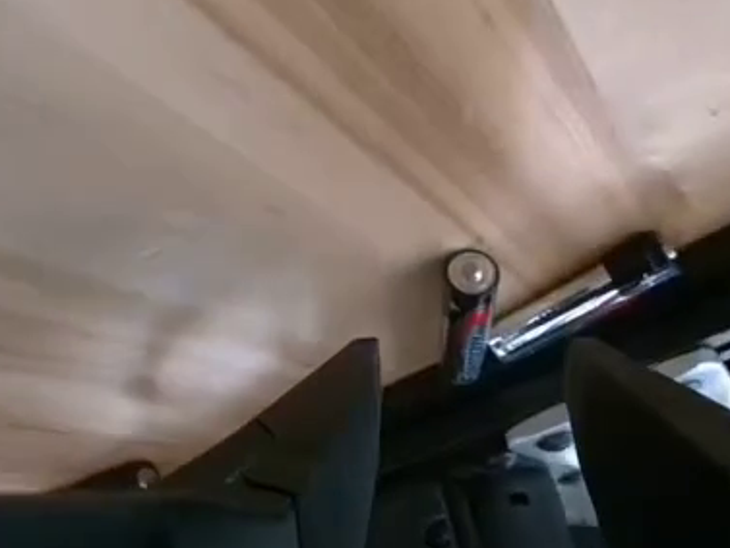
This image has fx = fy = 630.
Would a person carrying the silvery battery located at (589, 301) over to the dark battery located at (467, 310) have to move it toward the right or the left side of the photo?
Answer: left
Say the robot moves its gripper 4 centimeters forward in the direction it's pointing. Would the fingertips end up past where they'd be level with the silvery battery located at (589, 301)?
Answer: yes
